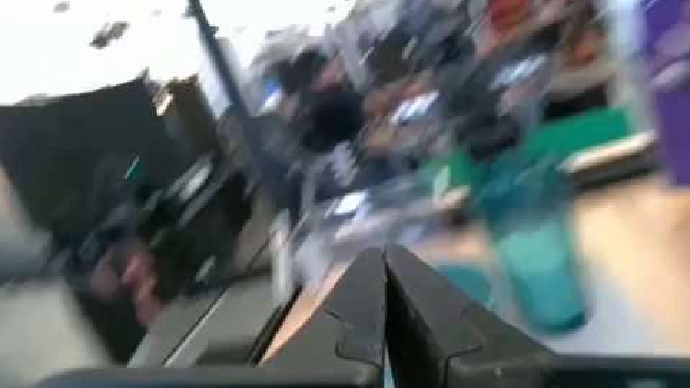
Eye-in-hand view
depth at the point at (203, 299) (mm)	919
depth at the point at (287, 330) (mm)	656
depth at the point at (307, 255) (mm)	693
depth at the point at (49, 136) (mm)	2831
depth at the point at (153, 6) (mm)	4027
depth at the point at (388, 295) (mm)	88
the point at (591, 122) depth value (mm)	1855
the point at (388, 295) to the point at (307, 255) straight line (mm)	613
